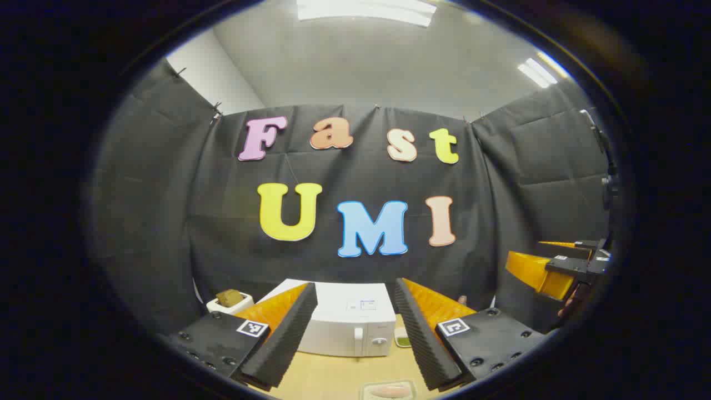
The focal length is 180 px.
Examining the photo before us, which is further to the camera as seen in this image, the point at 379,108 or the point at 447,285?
the point at 379,108

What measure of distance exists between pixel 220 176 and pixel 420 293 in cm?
114.5

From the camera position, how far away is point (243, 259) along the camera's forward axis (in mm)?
760

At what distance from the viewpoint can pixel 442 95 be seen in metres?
1.792

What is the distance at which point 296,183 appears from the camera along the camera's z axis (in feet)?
2.997

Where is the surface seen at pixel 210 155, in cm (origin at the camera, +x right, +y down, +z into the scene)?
(-94.9, -35.5, 82.9)

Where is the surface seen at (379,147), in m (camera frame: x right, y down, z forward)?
(0.141, -0.381, 1.006)

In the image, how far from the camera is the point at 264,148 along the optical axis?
0.938 metres

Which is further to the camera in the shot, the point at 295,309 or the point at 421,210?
the point at 421,210

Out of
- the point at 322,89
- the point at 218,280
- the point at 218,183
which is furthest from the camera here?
the point at 322,89

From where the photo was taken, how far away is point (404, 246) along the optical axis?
901 mm

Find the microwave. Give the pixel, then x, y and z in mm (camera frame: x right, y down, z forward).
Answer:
(348, 320), at (-20, 382, 409)

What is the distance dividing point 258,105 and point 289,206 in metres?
2.524

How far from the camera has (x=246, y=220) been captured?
2.656ft

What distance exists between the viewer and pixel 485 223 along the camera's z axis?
87.3 centimetres

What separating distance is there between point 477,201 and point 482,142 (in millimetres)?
538

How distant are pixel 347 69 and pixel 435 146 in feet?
5.887

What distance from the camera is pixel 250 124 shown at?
3.098ft
